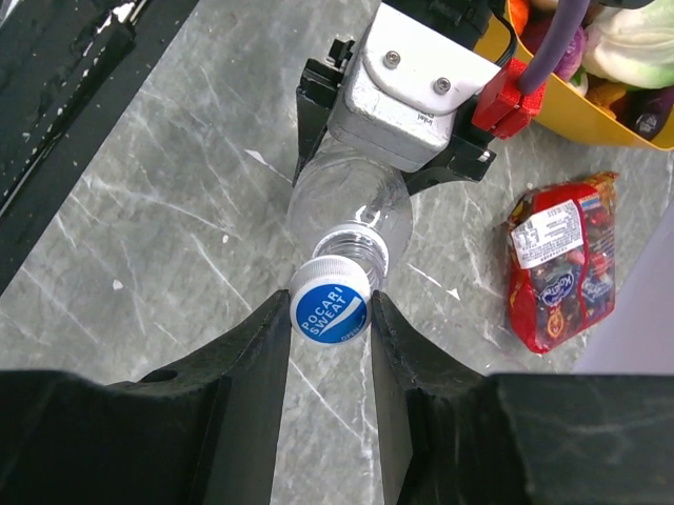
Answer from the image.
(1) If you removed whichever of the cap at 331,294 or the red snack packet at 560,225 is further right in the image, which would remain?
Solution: the cap
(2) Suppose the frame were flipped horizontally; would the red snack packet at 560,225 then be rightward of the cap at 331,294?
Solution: no
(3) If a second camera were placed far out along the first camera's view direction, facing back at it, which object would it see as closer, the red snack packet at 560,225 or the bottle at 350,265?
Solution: the red snack packet
